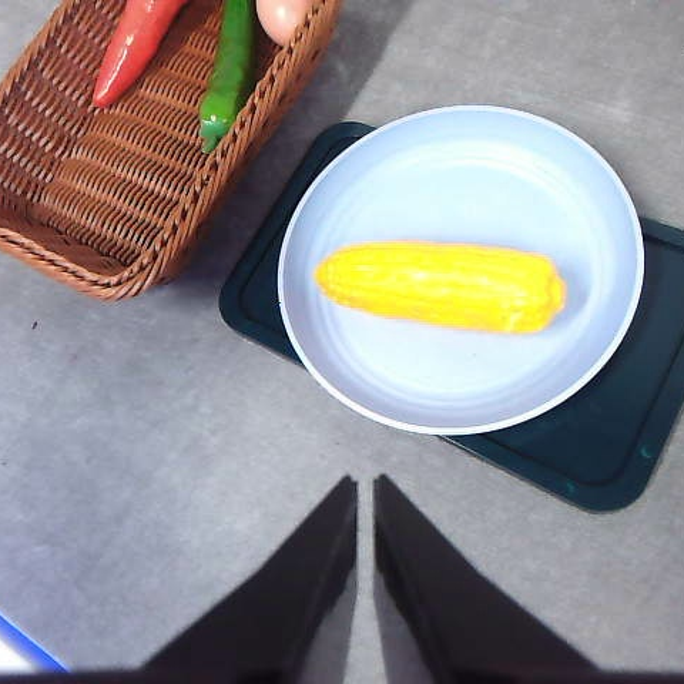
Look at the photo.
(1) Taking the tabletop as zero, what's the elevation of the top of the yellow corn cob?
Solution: Around 2.1 inches.
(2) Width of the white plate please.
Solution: Around 7.7 inches.
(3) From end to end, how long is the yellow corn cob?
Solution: Around 5.3 inches.
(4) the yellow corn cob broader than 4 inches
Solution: No.
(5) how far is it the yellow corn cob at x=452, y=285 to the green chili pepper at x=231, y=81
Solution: Around 8.5 inches.
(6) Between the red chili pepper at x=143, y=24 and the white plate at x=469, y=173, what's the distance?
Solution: Around 10.2 inches.
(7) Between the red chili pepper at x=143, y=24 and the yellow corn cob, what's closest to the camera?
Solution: The yellow corn cob.
